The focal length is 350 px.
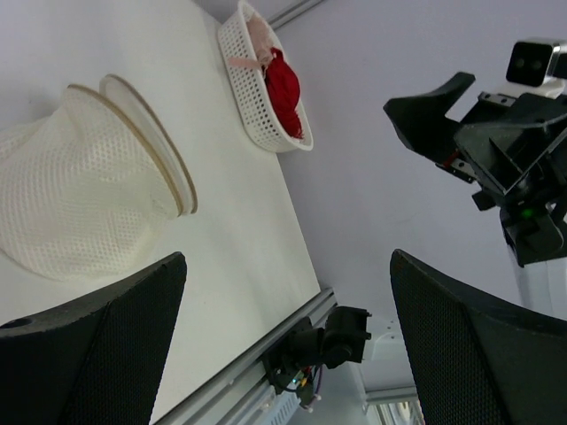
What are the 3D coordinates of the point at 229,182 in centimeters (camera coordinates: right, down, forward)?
(-11.0, -5.9, 64.6)

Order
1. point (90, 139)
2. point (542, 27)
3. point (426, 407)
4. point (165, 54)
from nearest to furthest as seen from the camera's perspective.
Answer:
point (426, 407) → point (90, 139) → point (165, 54) → point (542, 27)

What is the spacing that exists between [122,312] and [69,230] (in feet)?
0.892

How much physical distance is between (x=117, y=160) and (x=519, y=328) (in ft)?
1.020

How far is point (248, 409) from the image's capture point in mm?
493

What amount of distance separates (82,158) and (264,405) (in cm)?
43.4

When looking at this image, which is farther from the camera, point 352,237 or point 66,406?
point 352,237

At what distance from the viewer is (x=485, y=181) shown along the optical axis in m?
0.308

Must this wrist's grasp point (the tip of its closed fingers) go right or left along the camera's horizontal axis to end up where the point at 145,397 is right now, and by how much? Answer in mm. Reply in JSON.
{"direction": "left", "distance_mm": 43}

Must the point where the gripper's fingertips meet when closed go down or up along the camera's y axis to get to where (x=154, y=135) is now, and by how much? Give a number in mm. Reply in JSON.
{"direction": "up", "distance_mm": 89}

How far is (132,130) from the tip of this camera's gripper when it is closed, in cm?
22.1

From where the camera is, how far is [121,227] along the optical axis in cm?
33.3

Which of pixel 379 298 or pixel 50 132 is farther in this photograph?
pixel 379 298

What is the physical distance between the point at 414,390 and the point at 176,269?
0.903 meters

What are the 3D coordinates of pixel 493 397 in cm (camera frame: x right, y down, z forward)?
(4.4, 3.9, 7.3)

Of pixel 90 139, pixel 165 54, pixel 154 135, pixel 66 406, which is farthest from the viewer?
pixel 165 54

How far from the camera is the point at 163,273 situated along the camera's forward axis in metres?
0.123

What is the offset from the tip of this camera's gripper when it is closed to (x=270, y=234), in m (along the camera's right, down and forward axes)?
(-0.035, 0.022, 0.576)

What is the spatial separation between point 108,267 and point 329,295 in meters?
0.644

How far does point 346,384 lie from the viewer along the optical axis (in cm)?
82.4

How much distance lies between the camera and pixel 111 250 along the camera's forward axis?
343mm

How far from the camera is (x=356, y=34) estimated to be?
0.870 meters

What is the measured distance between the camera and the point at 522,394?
0.211 feet

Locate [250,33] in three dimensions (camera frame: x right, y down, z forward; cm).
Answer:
(-8.4, -40.0, 76.0)

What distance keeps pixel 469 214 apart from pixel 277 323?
0.497 m

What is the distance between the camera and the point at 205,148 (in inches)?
23.96

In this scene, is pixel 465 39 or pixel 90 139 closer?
pixel 90 139
